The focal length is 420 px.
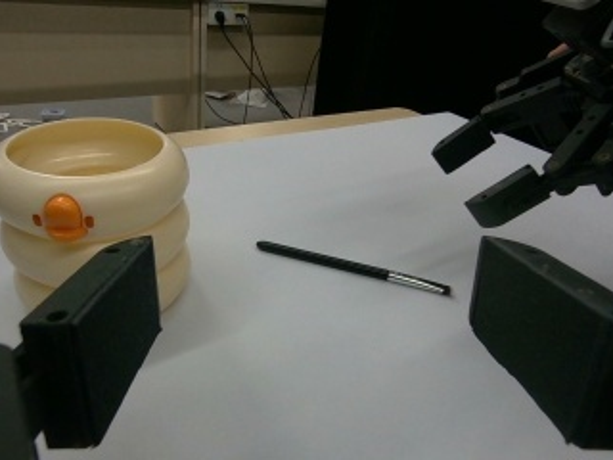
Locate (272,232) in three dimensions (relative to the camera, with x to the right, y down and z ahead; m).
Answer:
(-0.029, 0.002, 0.349)

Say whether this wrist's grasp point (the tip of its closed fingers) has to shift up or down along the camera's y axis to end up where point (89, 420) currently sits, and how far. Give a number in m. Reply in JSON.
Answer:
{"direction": "down", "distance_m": 0.024}

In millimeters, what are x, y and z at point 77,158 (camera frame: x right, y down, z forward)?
(-142, -45, 249)

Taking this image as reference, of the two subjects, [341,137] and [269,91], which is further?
[269,91]

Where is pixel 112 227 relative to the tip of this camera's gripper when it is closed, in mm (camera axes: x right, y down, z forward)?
(-97, -9, 82)

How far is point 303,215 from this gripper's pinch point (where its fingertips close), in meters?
0.27

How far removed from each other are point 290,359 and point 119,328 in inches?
6.93

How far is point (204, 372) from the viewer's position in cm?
22.5

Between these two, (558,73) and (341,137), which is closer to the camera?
(558,73)

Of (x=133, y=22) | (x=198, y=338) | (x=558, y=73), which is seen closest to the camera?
(x=198, y=338)

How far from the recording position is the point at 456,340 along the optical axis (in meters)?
0.28

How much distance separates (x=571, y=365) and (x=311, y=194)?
0.35 m

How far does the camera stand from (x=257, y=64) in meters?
1.80

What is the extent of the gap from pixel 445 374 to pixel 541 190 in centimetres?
11.8

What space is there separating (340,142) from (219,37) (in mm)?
1381

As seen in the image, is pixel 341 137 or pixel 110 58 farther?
pixel 110 58

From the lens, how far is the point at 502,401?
0.795 feet

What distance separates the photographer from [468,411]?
9.19 inches

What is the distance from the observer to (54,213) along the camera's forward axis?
0.18 metres

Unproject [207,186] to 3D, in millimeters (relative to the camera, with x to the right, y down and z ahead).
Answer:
(-95, -42, 396)

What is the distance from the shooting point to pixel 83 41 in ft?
4.79

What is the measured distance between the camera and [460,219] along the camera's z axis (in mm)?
417

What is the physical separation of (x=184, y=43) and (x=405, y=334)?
1.69m

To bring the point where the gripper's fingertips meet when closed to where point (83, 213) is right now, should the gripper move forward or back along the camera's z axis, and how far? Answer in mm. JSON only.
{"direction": "forward", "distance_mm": 74}

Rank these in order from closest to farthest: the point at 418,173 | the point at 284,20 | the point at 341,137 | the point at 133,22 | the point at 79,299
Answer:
the point at 79,299 → the point at 418,173 → the point at 341,137 → the point at 133,22 → the point at 284,20

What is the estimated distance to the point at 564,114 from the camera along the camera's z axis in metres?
0.27

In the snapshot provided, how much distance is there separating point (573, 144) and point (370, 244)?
0.17 metres
